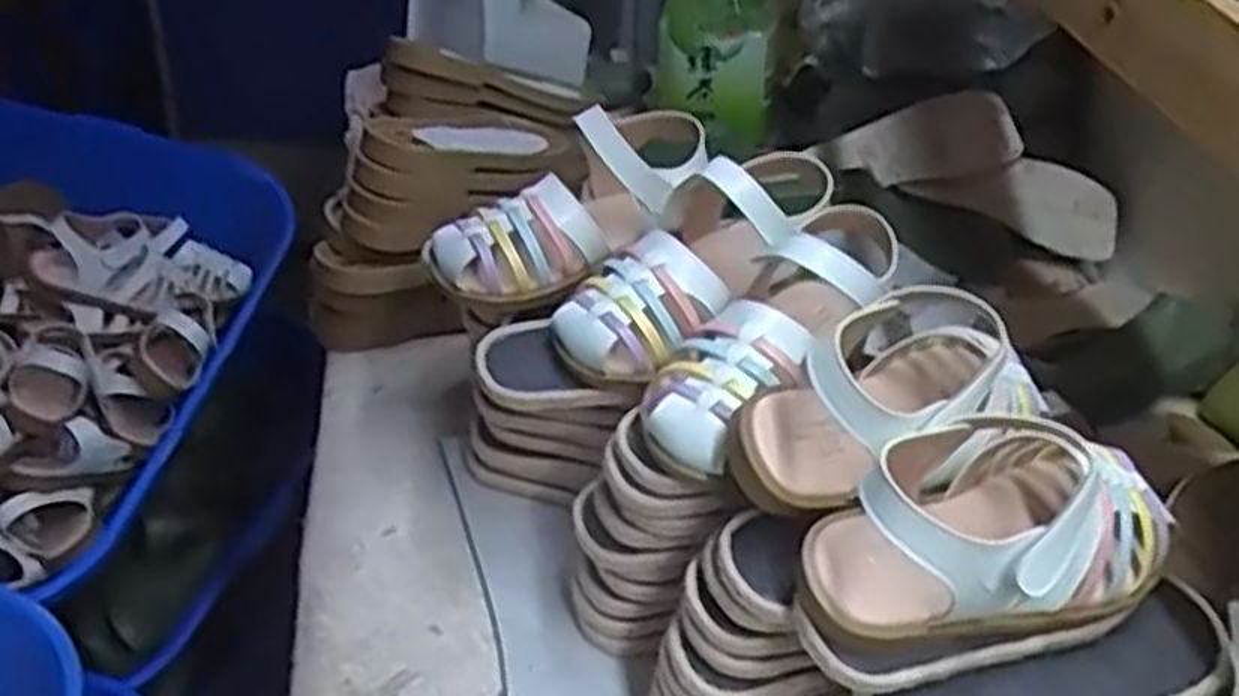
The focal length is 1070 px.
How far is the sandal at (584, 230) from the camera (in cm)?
54.1
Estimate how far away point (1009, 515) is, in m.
0.36
